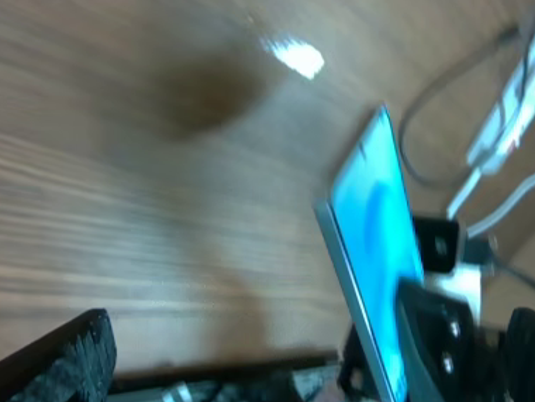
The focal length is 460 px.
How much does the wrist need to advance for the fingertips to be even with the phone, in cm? The remaining forward travel before the fingers are even with the phone is 8.7 cm.
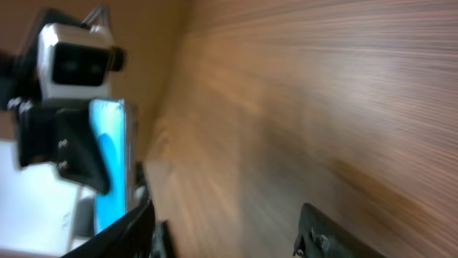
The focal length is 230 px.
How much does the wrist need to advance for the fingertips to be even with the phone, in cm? The remaining forward travel before the fingers are even with the phone is 7.4 cm.
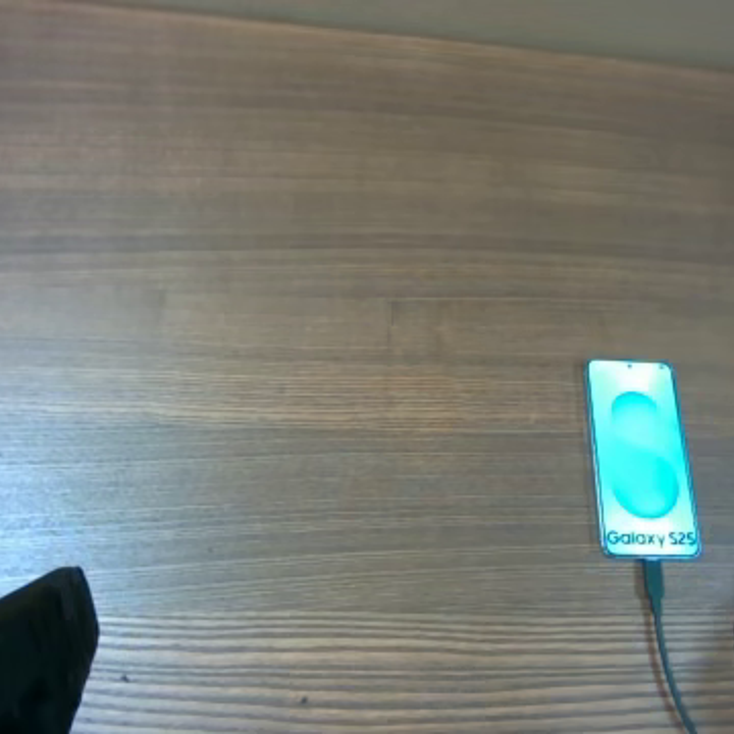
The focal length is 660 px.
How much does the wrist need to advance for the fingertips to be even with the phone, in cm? The remaining forward travel before the fingers are even with the phone is 33.4 cm.
